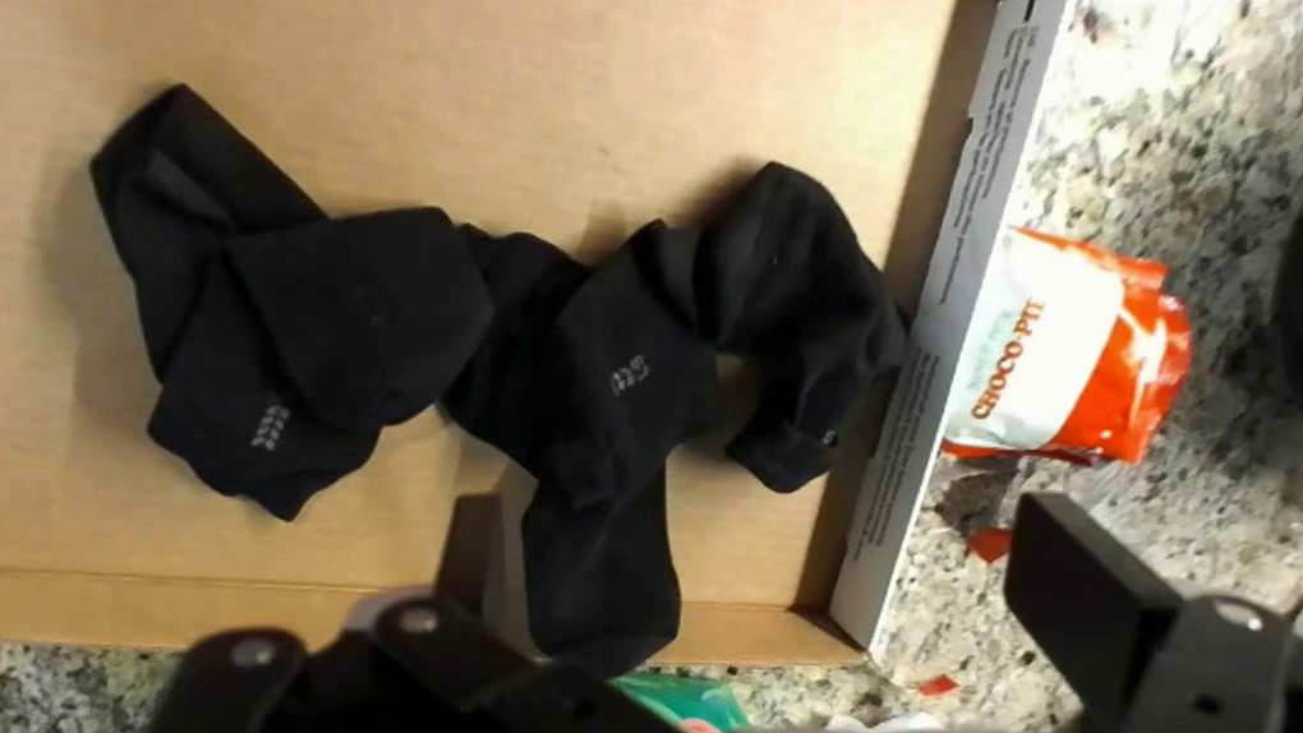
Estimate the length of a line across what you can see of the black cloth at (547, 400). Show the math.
Real size ≈ 26.4 cm
Edges: (147, 349), (836, 438)
Size in pixels = √((836 - 147)² + (438 - 349)²) = 695 px
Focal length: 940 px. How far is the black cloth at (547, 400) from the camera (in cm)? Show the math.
Depth = focal length × real size / size in pixels = 940 × 26.4 / 695 = 35.7 cm
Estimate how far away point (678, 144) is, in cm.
36.5
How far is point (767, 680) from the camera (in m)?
0.462
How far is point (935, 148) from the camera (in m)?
0.387
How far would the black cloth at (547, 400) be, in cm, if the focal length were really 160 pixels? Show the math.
Depth = focal length × real size / size in pixels = 160 × 26.4 / 695 = 6.1 cm
